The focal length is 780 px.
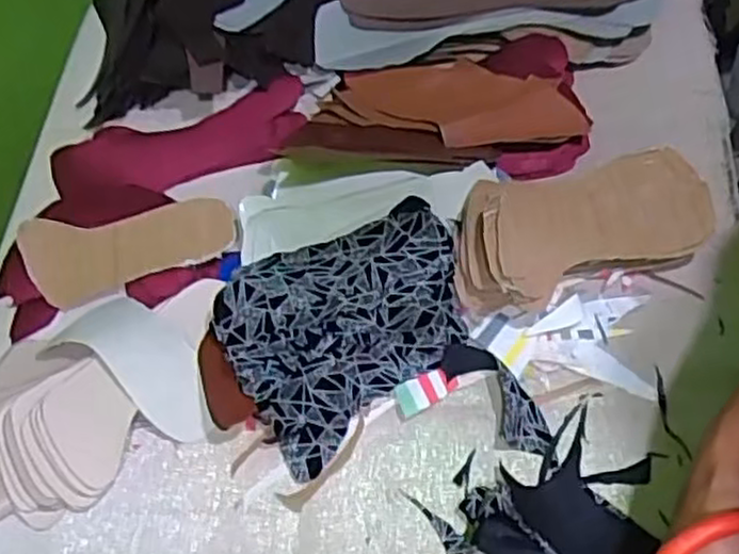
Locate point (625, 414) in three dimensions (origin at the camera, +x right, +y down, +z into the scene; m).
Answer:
(0.176, 0.095, 0.526)

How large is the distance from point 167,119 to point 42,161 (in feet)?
0.375

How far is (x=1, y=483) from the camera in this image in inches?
21.14

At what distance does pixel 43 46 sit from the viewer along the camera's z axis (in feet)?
3.392

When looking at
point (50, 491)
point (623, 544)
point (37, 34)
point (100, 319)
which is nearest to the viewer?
point (623, 544)

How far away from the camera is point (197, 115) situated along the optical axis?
0.710 metres

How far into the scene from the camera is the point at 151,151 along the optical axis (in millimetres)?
674

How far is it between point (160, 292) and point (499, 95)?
0.315 m

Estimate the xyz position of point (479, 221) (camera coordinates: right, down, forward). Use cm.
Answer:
(8.0, -4.1, 56.0)

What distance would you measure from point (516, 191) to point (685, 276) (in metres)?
0.141

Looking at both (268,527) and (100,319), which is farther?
(100,319)

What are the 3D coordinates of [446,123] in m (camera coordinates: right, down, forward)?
(0.062, -0.124, 0.622)

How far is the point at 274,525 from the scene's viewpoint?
51.2 centimetres

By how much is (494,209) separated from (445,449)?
0.560 ft

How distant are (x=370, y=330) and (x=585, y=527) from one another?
19.0 cm

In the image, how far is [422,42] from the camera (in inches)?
27.07

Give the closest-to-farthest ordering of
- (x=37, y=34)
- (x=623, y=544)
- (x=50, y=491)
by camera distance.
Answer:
1. (x=623, y=544)
2. (x=50, y=491)
3. (x=37, y=34)

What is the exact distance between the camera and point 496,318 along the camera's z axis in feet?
1.858

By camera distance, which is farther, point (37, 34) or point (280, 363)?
point (37, 34)

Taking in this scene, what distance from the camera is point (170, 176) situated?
2.175 ft

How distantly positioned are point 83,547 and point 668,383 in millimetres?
410

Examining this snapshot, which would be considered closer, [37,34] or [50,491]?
[50,491]

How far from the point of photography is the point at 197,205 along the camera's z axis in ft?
2.014
